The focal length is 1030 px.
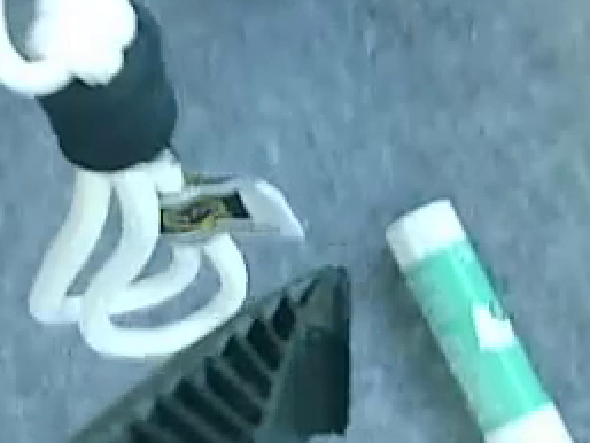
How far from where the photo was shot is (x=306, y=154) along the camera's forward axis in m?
0.290

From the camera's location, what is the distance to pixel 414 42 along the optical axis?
300 millimetres

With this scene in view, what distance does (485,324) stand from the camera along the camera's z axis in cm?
26.8

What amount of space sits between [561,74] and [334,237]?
0.083 metres

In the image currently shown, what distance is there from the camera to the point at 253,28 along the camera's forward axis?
0.989ft

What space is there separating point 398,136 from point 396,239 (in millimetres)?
33

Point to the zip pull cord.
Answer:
(115, 166)

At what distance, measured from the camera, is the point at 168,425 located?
0.104 meters

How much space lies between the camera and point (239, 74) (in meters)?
0.297

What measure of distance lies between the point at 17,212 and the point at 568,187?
0.491 ft

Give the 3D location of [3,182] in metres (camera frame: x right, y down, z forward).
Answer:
(-0.077, -0.011, 0.290)

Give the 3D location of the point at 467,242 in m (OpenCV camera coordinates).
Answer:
(0.046, 0.006, 0.275)

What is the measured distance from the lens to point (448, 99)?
294 millimetres

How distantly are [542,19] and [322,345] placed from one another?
0.686 feet

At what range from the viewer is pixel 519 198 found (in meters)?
0.286
